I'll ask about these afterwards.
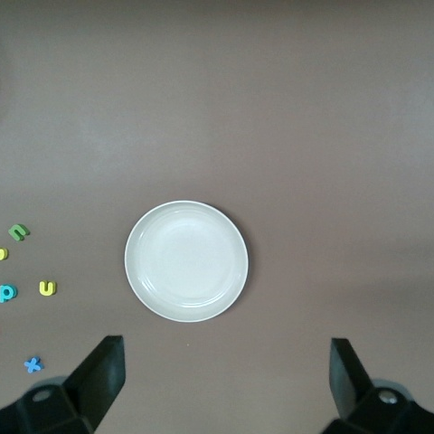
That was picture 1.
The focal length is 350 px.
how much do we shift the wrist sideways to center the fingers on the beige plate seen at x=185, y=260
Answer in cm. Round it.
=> left 10
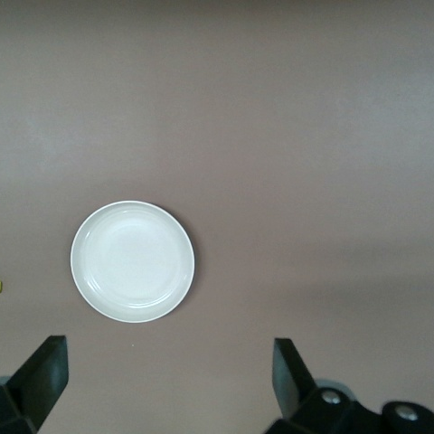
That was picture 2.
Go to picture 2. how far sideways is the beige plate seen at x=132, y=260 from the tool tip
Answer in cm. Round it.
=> left 9
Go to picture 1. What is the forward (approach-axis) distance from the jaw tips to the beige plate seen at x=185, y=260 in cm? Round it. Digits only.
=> 41
